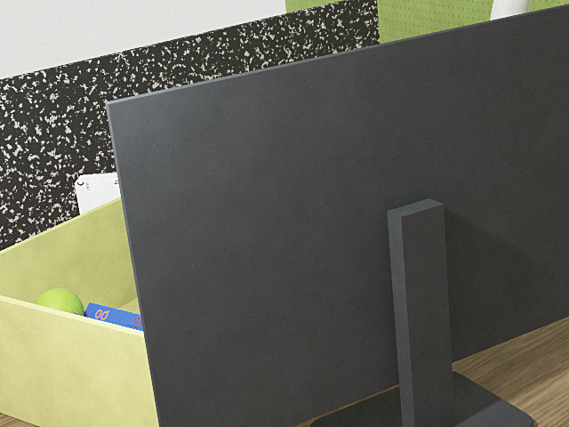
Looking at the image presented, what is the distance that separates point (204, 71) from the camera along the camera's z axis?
2.142 metres

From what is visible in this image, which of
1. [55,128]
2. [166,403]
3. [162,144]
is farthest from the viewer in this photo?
[55,128]

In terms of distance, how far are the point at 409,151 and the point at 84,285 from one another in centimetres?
64.6

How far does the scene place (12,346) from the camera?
47.71 inches

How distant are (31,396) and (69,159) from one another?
82.4 centimetres

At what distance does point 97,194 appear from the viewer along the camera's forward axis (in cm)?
161.7

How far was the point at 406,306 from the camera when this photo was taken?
1047mm

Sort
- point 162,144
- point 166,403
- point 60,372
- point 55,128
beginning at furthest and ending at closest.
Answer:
point 55,128 → point 60,372 → point 166,403 → point 162,144

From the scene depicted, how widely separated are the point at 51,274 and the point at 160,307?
540 mm

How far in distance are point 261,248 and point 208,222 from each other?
6.7 centimetres

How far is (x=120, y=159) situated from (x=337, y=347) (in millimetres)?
327

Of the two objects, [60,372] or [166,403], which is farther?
[60,372]

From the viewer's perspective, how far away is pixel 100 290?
1.508 meters

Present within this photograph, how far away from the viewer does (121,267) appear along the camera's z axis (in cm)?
154.0

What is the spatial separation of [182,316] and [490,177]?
0.385m

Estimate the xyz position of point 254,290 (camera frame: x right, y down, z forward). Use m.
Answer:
(-0.030, 0.076, 0.978)

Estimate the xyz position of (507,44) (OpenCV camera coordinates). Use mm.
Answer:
(239, -181, 1060)

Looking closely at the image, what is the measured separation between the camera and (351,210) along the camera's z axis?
1.013 metres

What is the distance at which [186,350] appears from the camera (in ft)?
3.138

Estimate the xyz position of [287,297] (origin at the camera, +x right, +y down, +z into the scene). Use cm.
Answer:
(0.3, 8.5, 100.0)

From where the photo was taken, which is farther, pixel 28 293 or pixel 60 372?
pixel 28 293

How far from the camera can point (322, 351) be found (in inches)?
40.91
